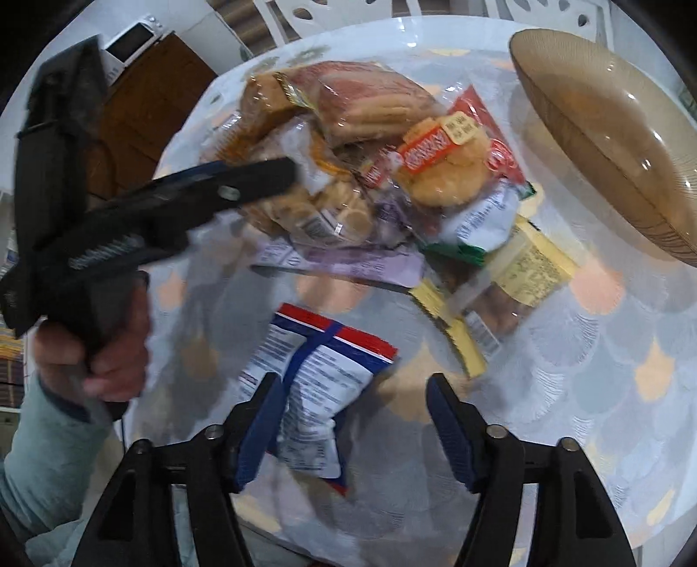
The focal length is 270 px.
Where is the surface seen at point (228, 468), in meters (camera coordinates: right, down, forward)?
(-0.037, 0.049, 0.066)

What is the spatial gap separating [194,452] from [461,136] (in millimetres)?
172

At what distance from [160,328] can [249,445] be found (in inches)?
10.39

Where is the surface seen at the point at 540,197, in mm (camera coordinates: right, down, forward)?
(148, -87, 157)

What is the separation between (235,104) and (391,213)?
0.42 meters

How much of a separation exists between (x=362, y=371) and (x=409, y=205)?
94 millimetres

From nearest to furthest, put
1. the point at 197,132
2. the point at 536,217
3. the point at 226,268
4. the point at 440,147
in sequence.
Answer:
the point at 440,147
the point at 536,217
the point at 226,268
the point at 197,132

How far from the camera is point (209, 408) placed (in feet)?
0.71

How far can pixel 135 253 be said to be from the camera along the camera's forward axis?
0.07 m

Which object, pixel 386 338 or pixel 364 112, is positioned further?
pixel 386 338

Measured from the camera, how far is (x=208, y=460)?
64mm

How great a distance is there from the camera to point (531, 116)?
0.16m

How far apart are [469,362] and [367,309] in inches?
3.08

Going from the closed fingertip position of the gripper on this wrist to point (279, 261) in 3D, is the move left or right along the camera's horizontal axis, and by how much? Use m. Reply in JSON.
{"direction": "left", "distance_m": 0.060}

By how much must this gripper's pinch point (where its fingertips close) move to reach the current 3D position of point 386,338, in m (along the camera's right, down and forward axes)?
(0.023, -0.016, 0.051)

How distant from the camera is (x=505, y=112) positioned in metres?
0.17

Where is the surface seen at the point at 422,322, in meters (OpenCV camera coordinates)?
(0.048, 0.009, 0.174)

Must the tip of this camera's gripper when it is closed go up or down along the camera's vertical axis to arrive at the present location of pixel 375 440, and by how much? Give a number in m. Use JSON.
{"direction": "down", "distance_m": 0.054}

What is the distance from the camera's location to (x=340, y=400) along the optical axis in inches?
5.82

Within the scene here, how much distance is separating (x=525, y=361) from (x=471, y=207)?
0.10m

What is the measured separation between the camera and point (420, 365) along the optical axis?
0.17 m

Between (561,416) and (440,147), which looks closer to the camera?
(440,147)

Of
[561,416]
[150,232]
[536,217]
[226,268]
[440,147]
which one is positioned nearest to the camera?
[150,232]

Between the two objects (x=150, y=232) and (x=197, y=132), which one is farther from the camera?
(x=197, y=132)

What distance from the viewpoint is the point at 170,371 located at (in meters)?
0.24

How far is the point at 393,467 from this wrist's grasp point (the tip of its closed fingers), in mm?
85

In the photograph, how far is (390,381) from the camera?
17.4 cm
